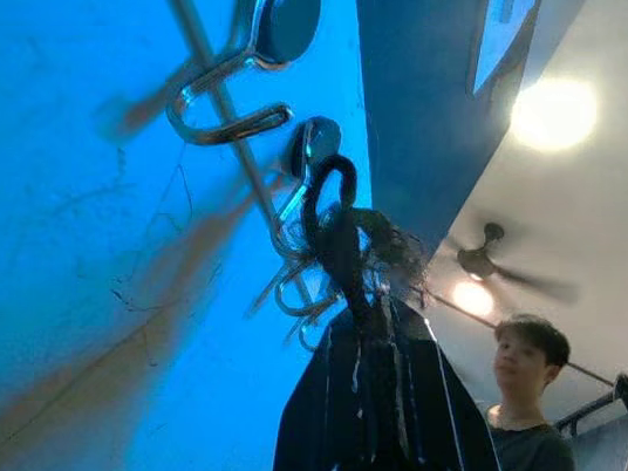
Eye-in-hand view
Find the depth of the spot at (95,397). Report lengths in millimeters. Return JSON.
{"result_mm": 105}
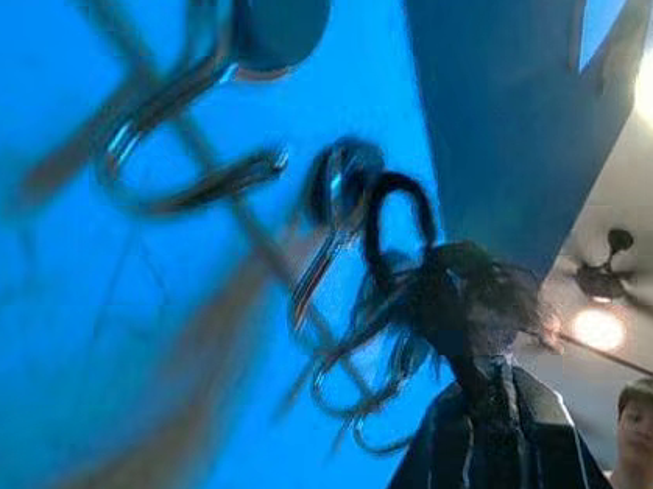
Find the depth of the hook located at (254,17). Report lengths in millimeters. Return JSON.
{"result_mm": 80}
